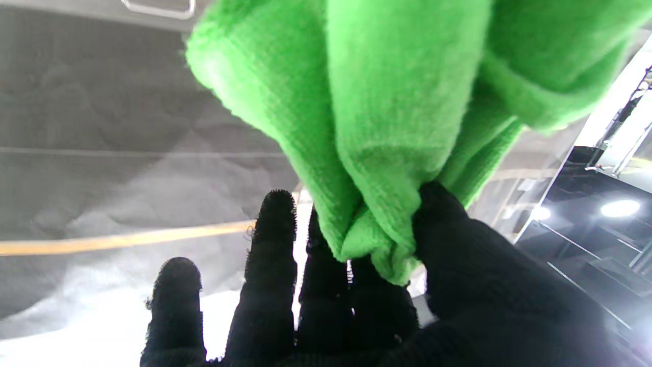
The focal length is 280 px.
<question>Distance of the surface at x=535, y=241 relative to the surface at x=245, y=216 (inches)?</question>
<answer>189.0</answer>
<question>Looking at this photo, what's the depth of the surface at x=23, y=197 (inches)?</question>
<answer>14.7</answer>
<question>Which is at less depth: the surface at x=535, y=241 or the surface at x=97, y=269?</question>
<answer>surface at x=97, y=269</answer>
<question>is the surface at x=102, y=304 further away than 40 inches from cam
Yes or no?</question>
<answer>No</answer>
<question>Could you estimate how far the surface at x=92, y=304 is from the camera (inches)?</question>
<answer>18.2</answer>
